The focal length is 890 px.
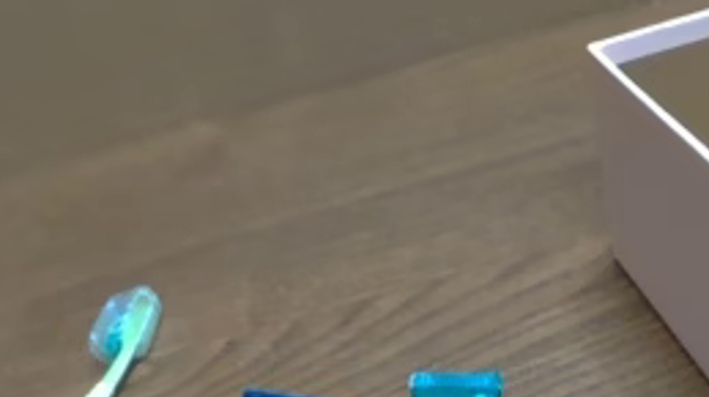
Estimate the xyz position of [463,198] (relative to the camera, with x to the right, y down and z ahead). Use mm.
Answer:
(57, 0, 462)

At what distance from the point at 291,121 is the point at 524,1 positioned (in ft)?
0.59

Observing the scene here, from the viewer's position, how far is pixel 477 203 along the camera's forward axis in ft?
1.49

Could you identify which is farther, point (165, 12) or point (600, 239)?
point (165, 12)

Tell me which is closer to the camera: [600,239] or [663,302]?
[663,302]

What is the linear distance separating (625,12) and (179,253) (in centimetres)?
34.5

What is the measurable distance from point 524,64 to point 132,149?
271 millimetres

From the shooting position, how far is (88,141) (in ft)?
2.03

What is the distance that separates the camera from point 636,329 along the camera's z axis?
350 mm

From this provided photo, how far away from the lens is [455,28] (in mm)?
609

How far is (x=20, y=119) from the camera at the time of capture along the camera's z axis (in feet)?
1.98

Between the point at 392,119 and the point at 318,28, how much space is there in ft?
0.29

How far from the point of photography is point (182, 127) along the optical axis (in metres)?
0.62

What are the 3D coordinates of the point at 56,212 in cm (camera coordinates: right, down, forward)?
(-18.5, 0.8, 56.6)

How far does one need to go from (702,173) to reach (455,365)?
0.451 ft

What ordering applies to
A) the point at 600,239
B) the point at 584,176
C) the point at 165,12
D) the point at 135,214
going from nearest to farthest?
the point at 600,239 < the point at 584,176 < the point at 135,214 < the point at 165,12

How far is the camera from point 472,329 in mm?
375

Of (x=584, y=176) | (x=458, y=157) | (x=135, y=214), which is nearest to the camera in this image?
(x=584, y=176)

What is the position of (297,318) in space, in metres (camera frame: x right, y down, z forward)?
(-0.026, 0.055, 0.414)

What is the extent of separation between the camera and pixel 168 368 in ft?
1.34

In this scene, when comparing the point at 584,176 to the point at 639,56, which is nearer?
the point at 639,56

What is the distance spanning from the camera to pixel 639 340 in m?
0.34

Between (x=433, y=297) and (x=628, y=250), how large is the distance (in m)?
0.09
